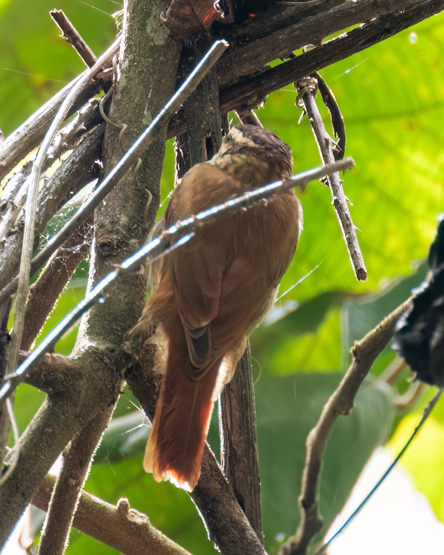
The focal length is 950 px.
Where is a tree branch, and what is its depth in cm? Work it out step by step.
Pixel: (335, 177)
Opposite edges: (303, 79), (363, 280)
Span in pixels = √((363 - 303)² + (280 - 79)²) = 210 px
True span ≈ 9.4 cm
Distance = focal length · true span / span in pixels = 950 · 9.4 / 210 = 42.5 cm
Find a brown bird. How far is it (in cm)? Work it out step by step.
Pixel: (214, 292)
Opposite edges: (159, 480), (262, 128)
Span in pixels = √((262 - 159)² + (480 - 128)²) = 367 px
True span ≈ 16.8 cm
Distance = focal length · true span / span in pixels = 950 · 16.8 / 367 = 43.5 cm
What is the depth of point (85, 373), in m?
0.338
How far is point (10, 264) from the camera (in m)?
0.358
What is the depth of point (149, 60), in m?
0.415
